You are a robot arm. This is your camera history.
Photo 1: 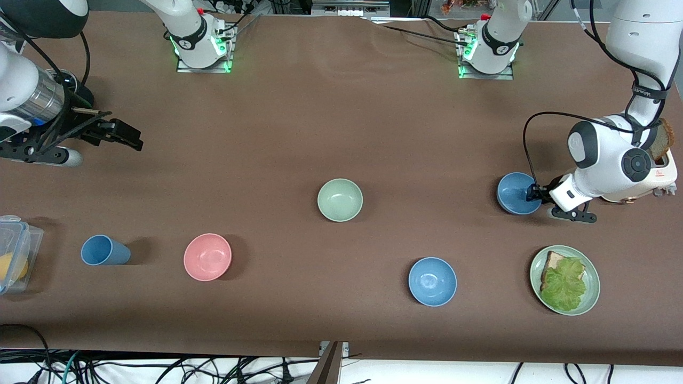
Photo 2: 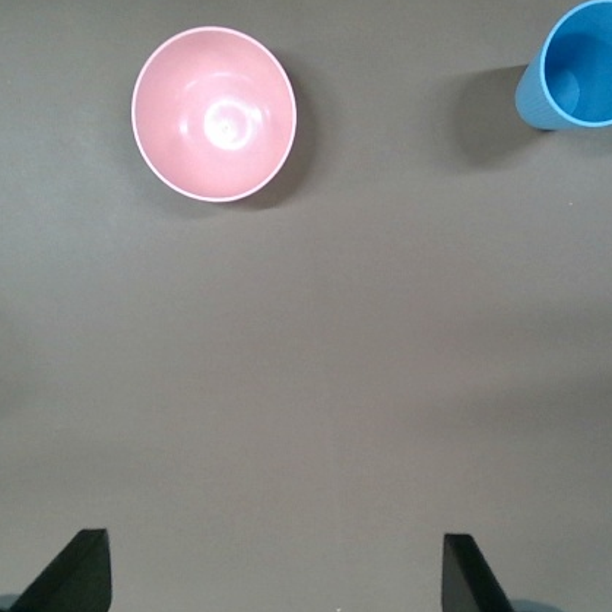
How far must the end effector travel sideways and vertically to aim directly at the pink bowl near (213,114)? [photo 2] Left by 7.9 cm, up by 21.9 cm.
